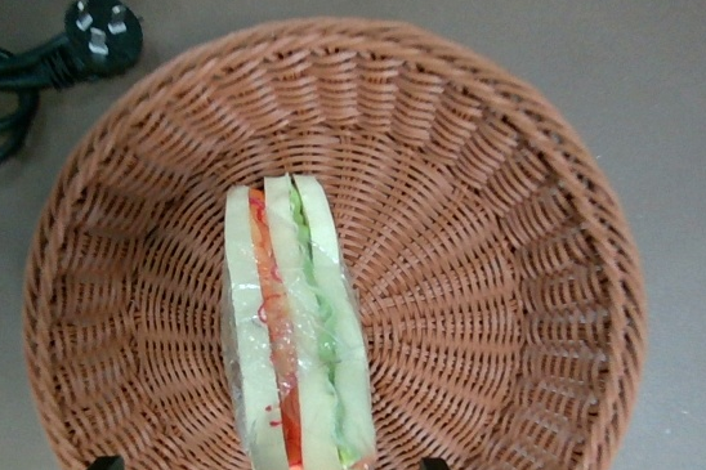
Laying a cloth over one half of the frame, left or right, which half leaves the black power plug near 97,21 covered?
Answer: Left.
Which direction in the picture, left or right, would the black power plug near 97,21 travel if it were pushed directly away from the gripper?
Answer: Left.
